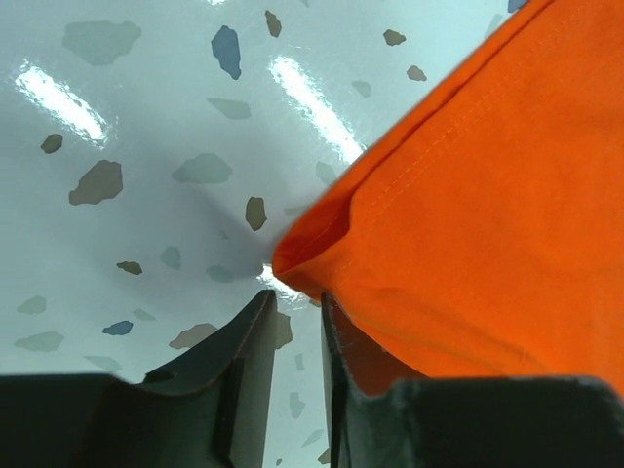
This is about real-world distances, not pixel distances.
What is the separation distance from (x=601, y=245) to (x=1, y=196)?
281 mm

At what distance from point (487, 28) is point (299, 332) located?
151 millimetres

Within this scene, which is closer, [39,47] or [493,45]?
[39,47]

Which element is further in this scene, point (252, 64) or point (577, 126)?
point (577, 126)

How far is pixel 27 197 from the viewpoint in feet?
0.408

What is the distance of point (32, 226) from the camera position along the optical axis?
5.04 inches

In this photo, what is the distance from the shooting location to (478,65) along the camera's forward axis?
15.3 centimetres

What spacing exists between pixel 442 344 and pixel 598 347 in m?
0.138

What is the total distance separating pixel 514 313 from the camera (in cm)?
21.4

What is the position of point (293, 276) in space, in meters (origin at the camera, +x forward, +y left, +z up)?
(0.159, 0.010, -0.016)

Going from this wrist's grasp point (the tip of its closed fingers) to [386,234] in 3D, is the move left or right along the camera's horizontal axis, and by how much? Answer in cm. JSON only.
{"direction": "right", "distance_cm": 3.8}

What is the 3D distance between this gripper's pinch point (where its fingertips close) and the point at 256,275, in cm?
2.3

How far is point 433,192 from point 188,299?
4.50 inches

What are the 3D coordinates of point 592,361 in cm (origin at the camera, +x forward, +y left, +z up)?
(26.0, -19.0, -8.6)

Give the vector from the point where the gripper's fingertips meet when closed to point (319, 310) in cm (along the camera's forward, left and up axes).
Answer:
(2.8, -0.9, -1.0)

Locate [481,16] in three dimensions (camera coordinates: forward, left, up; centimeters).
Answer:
(14.6, -6.3, 8.6)

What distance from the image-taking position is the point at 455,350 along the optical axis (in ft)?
0.674

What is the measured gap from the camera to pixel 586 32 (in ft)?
0.523

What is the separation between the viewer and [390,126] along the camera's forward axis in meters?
0.152

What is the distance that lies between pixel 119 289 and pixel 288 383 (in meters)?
0.092

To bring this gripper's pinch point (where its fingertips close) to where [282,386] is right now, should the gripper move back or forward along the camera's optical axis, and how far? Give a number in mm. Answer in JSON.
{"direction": "forward", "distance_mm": 40}

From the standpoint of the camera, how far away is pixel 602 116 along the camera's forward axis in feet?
0.583

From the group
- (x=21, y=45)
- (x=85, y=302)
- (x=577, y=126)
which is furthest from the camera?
(x=577, y=126)

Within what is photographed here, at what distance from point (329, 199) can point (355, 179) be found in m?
0.014

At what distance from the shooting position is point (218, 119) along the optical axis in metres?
0.133

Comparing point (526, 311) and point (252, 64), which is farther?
point (526, 311)

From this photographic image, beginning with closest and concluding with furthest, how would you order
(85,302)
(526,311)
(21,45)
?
(21,45) < (85,302) < (526,311)
